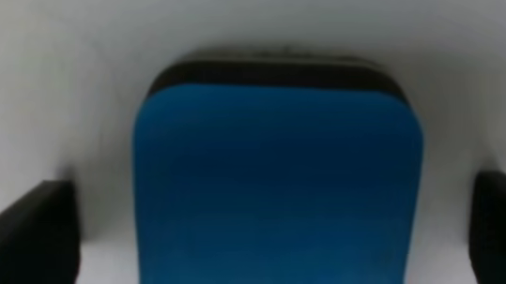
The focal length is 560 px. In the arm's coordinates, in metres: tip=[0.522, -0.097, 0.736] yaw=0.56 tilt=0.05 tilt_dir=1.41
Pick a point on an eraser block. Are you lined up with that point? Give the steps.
Eraser block: pixel (279, 182)
Going straight down, the gripper lands at: (276, 208)
Gap right in the picture ≈ 0.000 m
Gap up in the picture ≈ 0.017 m
Picture right, in the arm's axes = (cos(yaw), sin(yaw)) = (cos(0.56), sin(0.56)) = (0.847, 0.531)
Picture up, in the arm's axes = (-sin(yaw), cos(yaw)) = (-0.531, 0.847)
Move = gap right * picture right + gap up * picture up = 0.000 * (0.847, 0.531) + 0.017 * (-0.531, 0.847) = (-0.009, 0.014) m
Goal = tip + move = (0.522, -0.097) + (-0.009, 0.014) = (0.513, -0.083) m
Length of the move = sqrt((-0.009)^2 + 0.014^2) = 0.017 m
Lined up (within 0.02 m)? 0.017 < 0.02, so yes
